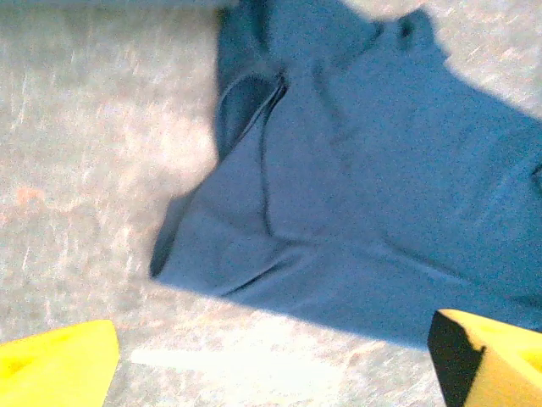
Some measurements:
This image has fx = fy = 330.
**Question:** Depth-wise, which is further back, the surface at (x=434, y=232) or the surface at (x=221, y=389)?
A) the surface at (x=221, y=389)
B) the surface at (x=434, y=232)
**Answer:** B)

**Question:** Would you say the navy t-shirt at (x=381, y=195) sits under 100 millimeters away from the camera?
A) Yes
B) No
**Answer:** B)

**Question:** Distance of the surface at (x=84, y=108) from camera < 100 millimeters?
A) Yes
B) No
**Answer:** B)

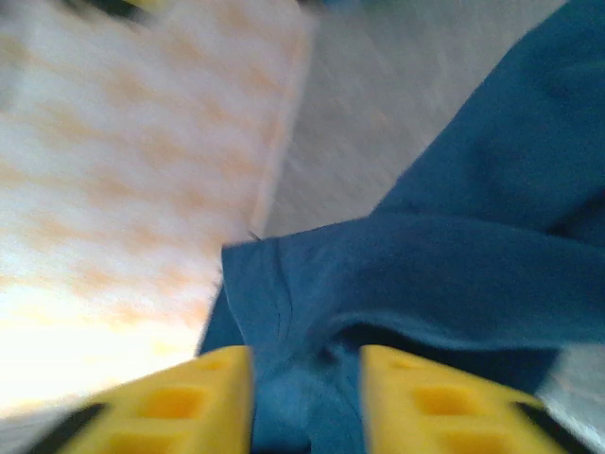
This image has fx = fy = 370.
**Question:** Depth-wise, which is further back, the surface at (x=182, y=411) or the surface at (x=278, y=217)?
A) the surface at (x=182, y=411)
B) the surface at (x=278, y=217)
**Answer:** B)

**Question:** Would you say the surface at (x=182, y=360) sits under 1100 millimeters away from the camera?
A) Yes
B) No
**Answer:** A)

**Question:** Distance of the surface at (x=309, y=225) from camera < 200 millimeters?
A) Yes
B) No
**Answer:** B)

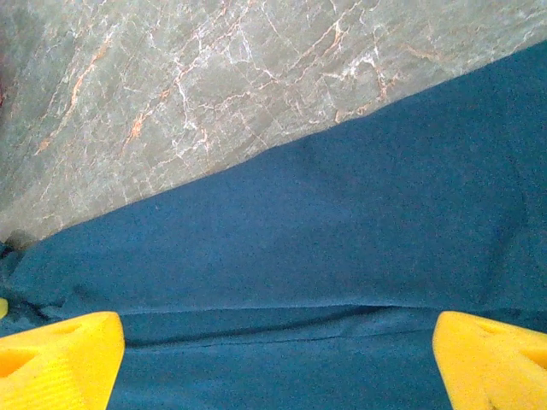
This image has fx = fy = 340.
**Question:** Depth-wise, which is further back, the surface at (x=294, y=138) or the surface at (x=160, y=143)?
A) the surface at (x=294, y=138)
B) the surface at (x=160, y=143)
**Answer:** B)

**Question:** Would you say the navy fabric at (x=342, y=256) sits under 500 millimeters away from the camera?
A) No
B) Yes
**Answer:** B)

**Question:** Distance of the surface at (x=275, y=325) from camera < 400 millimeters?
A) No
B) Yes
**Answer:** B)

